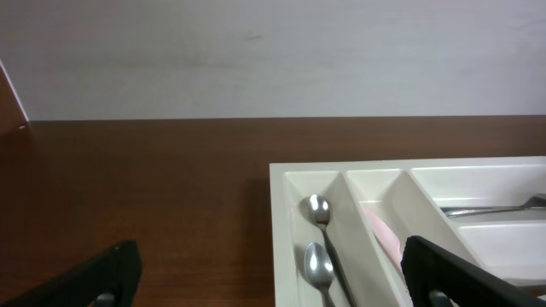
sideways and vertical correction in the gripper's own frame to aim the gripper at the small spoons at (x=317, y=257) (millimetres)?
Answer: Move 43 mm right and 137 mm down.
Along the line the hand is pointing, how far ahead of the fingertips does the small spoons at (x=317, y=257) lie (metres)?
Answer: Still 0.127 m.
